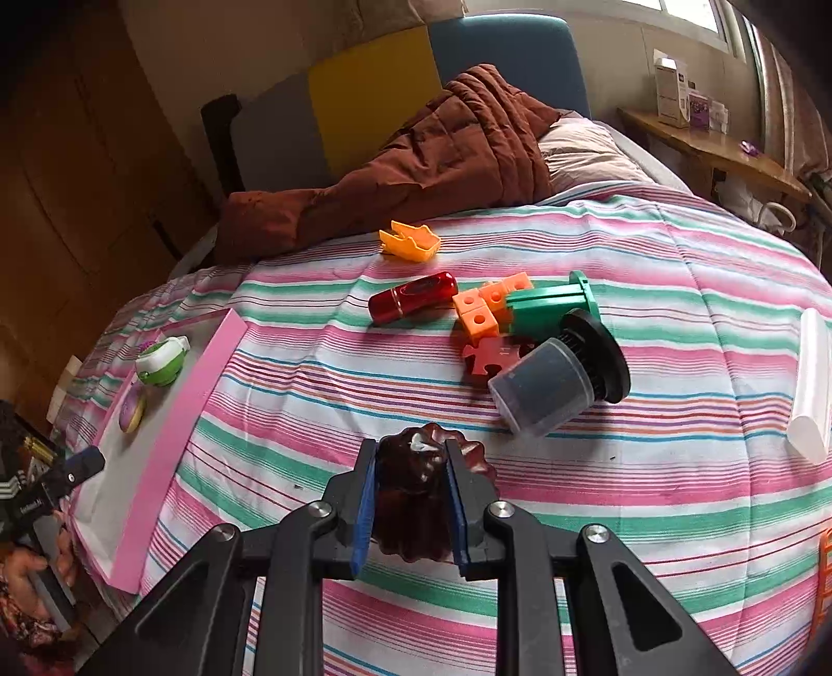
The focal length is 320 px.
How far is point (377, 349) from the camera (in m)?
0.247
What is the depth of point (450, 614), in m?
0.118
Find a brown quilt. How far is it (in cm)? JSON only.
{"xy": [469, 151], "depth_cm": 32.2}
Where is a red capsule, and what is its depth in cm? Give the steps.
Position in the image: (394, 303)
Edges: (369, 313), (455, 280)
Apparent size = √((455 − 369)² + (313 − 280)²) = 92 px
Physical size ≈ 7.2 cm
Distance from the camera = focal length × physical size / apparent size = 320 × 7.2 / 92 = 25.0 cm
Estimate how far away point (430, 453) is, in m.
0.111
